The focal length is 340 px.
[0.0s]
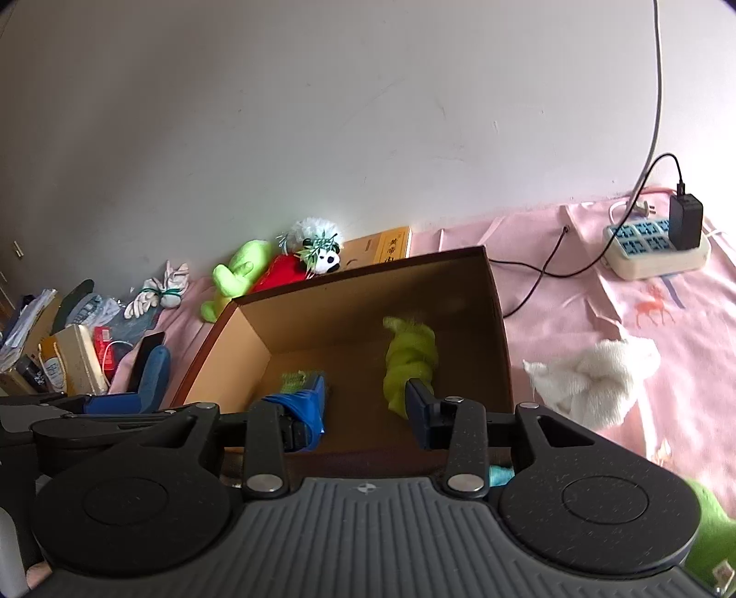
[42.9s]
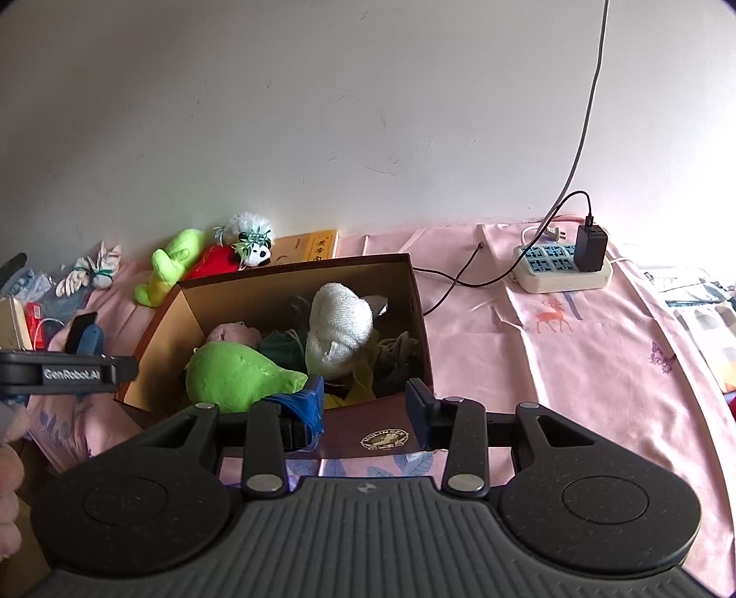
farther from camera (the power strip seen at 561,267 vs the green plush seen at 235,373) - The power strip.
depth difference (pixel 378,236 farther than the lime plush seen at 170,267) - 12cm.
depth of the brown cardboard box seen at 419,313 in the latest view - 33cm.
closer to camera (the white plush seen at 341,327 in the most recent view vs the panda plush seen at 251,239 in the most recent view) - The white plush.
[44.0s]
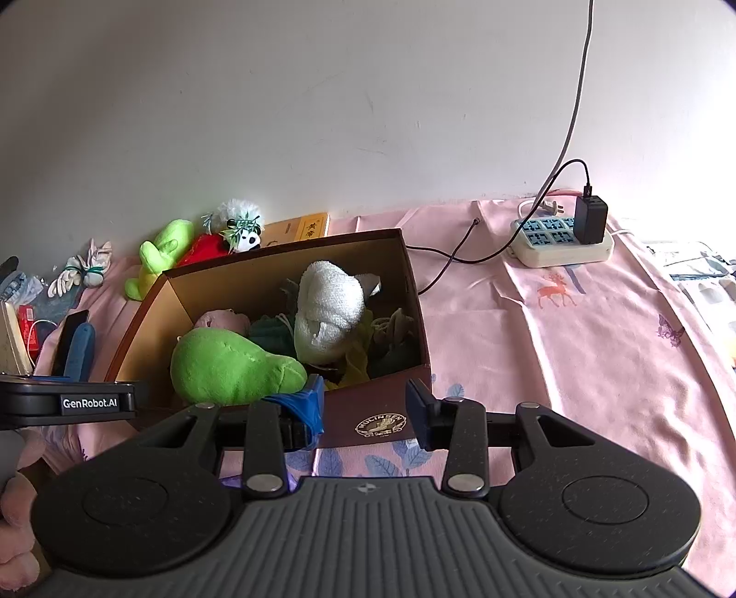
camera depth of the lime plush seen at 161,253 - 54cm.
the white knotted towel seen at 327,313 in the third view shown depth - 30cm.
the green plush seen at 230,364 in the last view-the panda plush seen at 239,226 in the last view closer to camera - The green plush.
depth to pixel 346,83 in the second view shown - 50cm.
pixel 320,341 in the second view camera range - 33cm.
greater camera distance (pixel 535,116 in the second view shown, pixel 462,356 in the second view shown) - Pixel 535,116 in the second view shown.
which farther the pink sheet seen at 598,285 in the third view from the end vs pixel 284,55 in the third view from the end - Pixel 284,55 in the third view from the end.
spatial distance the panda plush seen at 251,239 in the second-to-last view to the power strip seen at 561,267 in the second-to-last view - 54cm.
